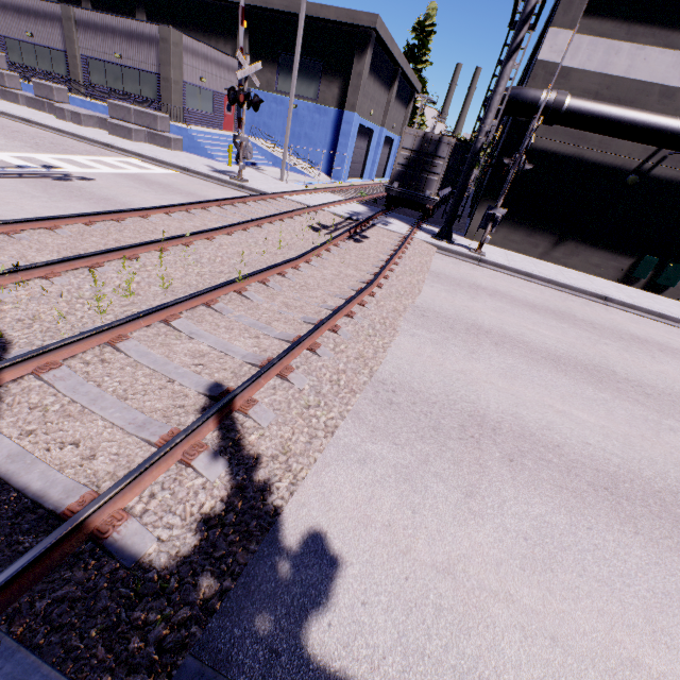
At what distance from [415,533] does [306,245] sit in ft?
29.6

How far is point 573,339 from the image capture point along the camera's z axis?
30.2 feet

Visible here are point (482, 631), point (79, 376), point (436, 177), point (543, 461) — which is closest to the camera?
point (482, 631)

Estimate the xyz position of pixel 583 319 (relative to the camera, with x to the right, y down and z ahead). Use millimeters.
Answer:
(7900, -671, 11016)

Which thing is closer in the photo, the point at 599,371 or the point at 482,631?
the point at 482,631

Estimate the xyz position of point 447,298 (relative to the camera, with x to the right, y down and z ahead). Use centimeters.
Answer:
(311, -121, 982)

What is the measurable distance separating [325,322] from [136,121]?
2399 cm

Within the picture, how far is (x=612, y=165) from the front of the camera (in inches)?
581

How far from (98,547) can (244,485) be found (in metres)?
1.18

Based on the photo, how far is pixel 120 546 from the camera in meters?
2.53

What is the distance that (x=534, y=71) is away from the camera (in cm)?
1420

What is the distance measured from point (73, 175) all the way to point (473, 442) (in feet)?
50.5

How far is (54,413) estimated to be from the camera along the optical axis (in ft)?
11.4

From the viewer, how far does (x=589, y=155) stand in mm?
14898

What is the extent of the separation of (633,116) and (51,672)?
64.9 ft

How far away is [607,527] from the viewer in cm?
402

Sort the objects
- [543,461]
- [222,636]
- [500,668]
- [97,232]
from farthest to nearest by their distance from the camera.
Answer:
[97,232], [543,461], [500,668], [222,636]

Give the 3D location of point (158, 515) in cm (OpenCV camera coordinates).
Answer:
(-151, 147, 283)

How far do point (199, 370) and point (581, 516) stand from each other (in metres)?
5.09

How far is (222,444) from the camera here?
355 centimetres

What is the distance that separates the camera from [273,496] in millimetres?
3309

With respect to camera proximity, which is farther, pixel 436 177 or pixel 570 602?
pixel 436 177

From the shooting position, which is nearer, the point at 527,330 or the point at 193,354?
the point at 193,354
